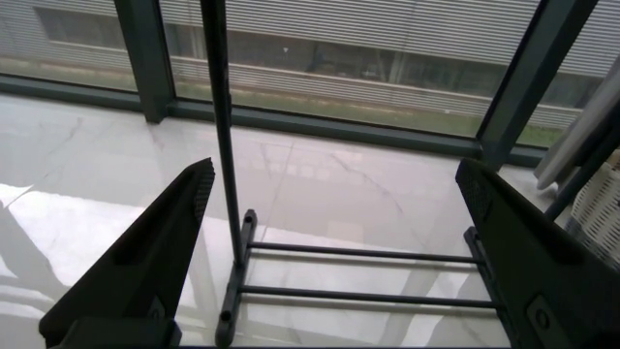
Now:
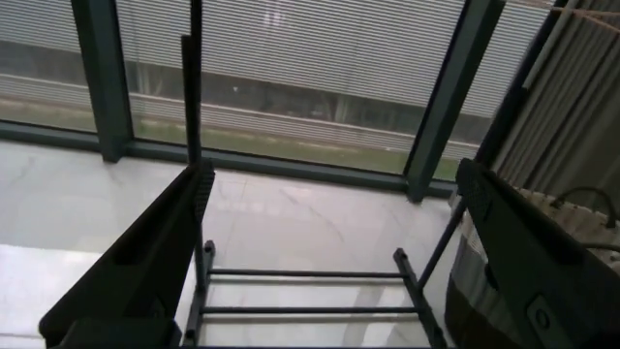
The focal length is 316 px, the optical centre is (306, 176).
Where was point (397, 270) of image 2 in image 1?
[470, 254]
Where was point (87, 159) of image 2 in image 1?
[130, 120]
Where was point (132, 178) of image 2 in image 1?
[173, 140]
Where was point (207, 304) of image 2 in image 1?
[246, 283]
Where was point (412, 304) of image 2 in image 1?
[489, 298]
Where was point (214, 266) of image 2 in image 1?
[255, 238]
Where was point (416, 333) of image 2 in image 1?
[492, 332]
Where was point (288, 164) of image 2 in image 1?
[339, 125]
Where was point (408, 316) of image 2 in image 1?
[482, 311]
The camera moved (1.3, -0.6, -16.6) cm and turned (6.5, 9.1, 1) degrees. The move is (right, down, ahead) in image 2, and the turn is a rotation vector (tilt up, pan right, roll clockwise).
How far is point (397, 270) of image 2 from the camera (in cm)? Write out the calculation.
In image 1: (470, 254)
Lens distortion: small
Without the rotation = (470, 254) rotated by (-6.5, -9.1, -1) degrees = (416, 284)
Shift in x = 416 − 397 = 19 px
Pixels from centre = 416 − 306 = 110 px
Depth = (focal length × move right − pixels from centre × move ahead) / shift = (316 × 1.3 − 110 × (-16.6)) / 19 = (410.8 − (-1826)) / 19 = 2236.8 / 19 = 117.7 cm
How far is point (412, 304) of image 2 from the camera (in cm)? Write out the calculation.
In image 1: (489, 298)
Lens distortion: small
Without the rotation = (489, 298) rotated by (-6.5, -9.1, -1) degrees = (436, 327)
Shift in x = 436 − 412 = 24 px
Pixels from centre = 436 − 306 = 130 px
Depth = (focal length × move right − pixels from centre × move ahead) / shift = (316 × 1.3 − 130 × (-16.6)) / 24 = (410.8 − (-2158)) / 24 = 2568.8 / 24 = 107.0 cm
